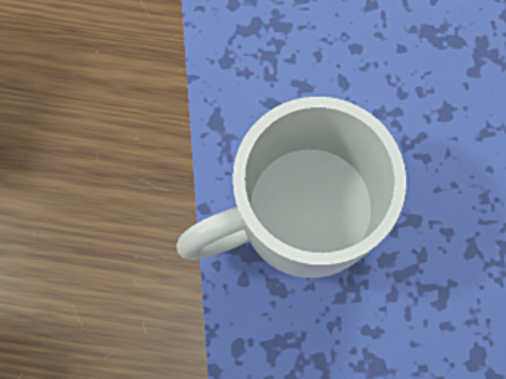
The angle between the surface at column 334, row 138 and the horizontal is 87 degrees.
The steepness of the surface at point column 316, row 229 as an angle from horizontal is 0 degrees.
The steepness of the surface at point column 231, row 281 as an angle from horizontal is 0 degrees.
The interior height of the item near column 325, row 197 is 0.056m.
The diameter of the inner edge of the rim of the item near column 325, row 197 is 0.061m.
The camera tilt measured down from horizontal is 77 degrees.
